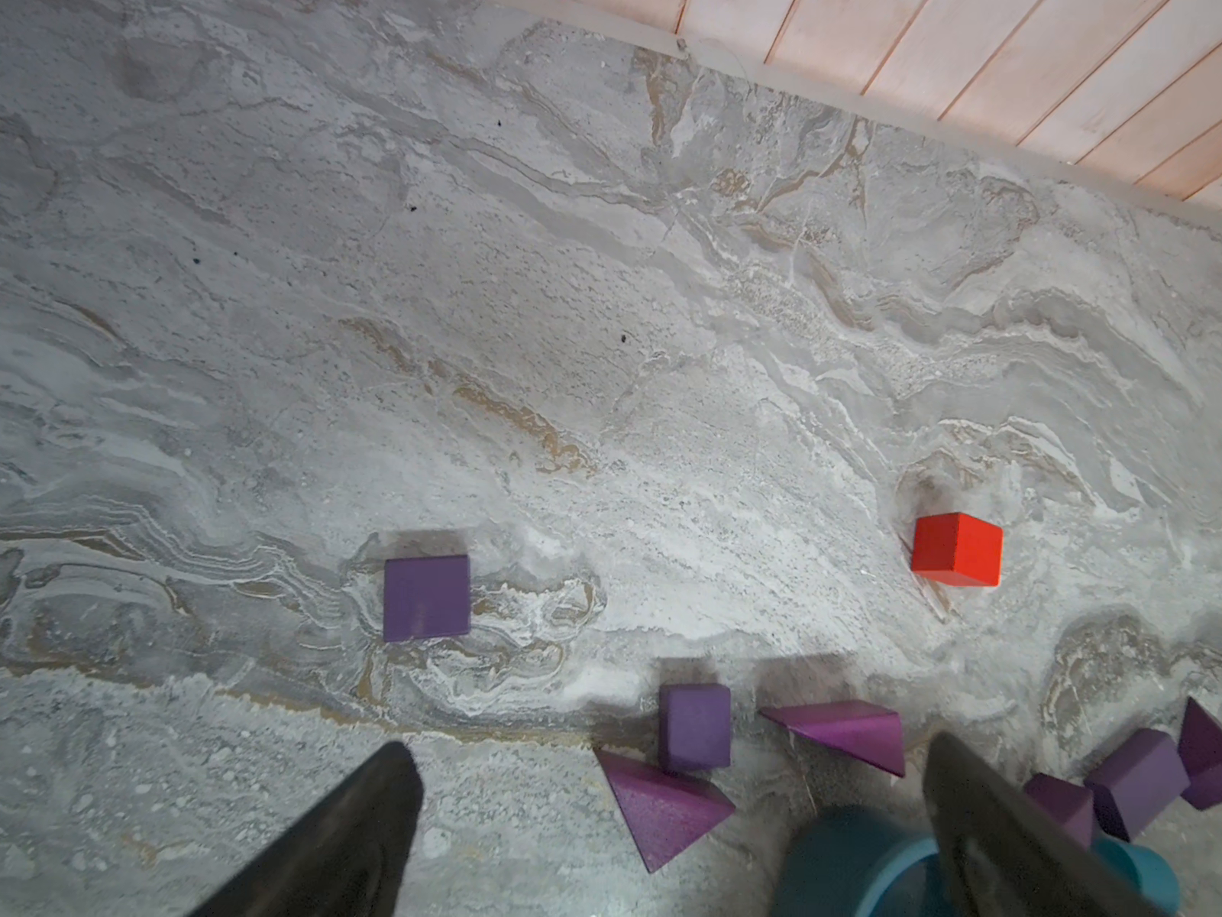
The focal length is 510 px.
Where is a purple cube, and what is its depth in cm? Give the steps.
Position in the image: (695, 727)
Opposite edges: (659, 728), (731, 728)
Span in pixels = 731 - 659 = 72 px
Actual span ≈ 3.1 cm
Distance from the camera = focal length * actual span / span in pixels = 510 * 3.1 / 72 = 22.0 cm
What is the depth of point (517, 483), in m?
0.228
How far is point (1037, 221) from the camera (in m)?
0.360
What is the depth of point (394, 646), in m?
0.204
